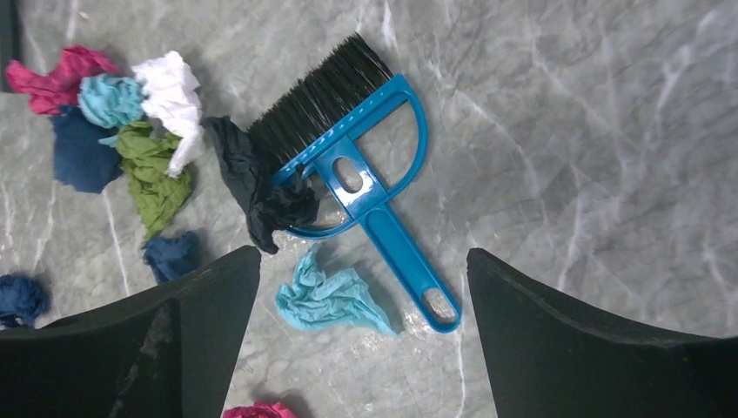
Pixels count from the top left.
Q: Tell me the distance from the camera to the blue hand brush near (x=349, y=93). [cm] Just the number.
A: 19.5
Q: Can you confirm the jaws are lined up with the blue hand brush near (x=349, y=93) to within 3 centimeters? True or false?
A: True
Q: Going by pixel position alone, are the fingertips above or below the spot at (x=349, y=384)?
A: Above
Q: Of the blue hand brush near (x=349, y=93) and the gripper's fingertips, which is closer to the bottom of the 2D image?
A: The gripper's fingertips
